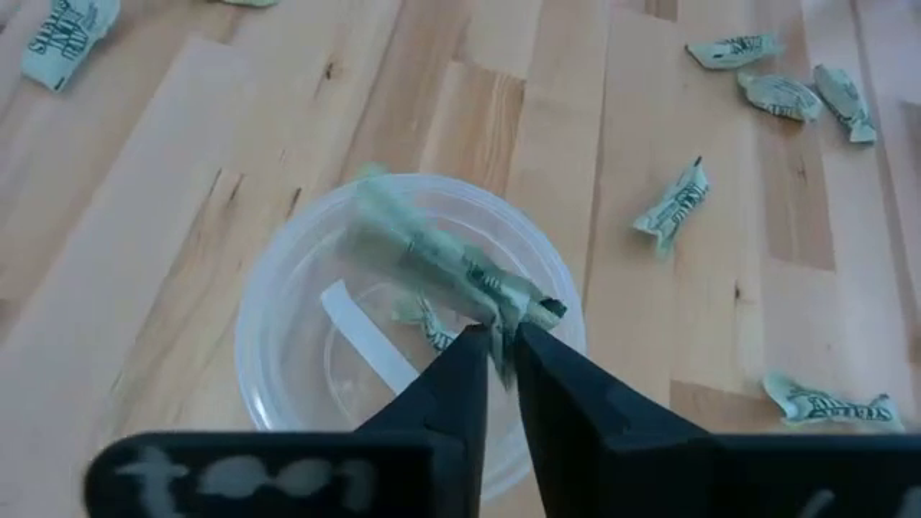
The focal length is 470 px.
From the fingertips, how far forward (along the gripper axis) is the translucent plastic cup at pixel (384, 310) in cm? Answer: 8.1 cm
Is the translucent plastic cup at pixel (384, 310) positioned to the left or right of the gripper in this frame? Answer: Left
